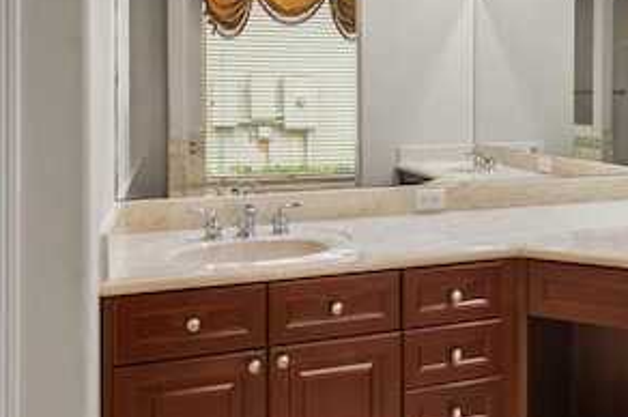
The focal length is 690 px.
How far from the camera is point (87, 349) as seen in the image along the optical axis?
54.8 inches

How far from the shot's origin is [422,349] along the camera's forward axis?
1.88 m

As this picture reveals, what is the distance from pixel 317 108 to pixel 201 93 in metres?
0.39

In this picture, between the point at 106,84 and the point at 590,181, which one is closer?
the point at 106,84

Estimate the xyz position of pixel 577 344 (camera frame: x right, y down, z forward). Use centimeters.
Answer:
(99, 51, 255)

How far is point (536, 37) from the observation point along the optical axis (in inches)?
100

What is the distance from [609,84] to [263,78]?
1.37 meters

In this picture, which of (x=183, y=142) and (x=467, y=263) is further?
(x=183, y=142)

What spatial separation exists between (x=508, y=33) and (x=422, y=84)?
16.4 inches

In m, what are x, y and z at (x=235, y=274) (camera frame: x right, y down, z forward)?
(-0.18, 0.15, 1.74)

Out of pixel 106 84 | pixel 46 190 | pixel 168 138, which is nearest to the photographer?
pixel 46 190

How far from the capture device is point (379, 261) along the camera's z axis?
182cm

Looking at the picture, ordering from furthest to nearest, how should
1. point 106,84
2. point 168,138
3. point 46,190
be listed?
1. point 168,138
2. point 106,84
3. point 46,190

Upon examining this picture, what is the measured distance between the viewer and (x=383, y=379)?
187cm

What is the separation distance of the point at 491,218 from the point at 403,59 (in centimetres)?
65

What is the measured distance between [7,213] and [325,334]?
824mm

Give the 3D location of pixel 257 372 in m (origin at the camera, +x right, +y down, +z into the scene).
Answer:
(-0.13, 0.39, 1.77)

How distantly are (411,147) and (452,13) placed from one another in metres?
0.52

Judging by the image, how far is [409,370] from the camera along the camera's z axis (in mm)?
1885

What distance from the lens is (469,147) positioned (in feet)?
8.29

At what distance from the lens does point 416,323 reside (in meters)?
1.87

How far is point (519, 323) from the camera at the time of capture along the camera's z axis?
1.95m
